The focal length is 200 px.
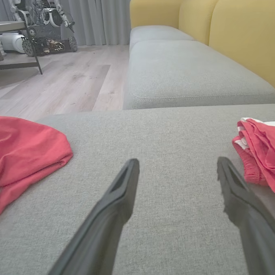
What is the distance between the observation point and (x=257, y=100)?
2.038 ft

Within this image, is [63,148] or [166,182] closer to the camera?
[166,182]

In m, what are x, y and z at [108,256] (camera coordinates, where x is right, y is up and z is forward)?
(-0.010, -0.041, 0.069)

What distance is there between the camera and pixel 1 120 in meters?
0.333

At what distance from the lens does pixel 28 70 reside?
91.33 inches

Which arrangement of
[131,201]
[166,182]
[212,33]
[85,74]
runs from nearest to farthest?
[131,201], [166,182], [212,33], [85,74]

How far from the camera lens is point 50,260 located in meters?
0.207

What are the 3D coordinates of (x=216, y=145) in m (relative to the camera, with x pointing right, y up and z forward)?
(0.132, -0.013, 0.315)

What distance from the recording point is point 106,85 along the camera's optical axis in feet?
5.897

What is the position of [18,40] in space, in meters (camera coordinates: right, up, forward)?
(-1.573, 1.306, 2.985)

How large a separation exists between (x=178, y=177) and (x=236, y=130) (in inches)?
6.56

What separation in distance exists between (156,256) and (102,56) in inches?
114.18

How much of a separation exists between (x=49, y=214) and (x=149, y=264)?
135 mm

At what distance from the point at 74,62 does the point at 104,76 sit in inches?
29.83

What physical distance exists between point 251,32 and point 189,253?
1.045 meters

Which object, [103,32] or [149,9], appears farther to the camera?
[103,32]

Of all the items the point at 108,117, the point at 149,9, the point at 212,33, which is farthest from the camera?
the point at 149,9

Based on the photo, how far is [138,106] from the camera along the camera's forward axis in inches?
25.75

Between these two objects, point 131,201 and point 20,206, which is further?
point 20,206

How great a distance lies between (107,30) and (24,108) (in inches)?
101.52

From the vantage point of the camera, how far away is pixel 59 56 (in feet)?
9.401

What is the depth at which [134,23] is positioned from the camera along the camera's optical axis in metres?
2.713

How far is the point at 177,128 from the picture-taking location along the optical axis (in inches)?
14.96
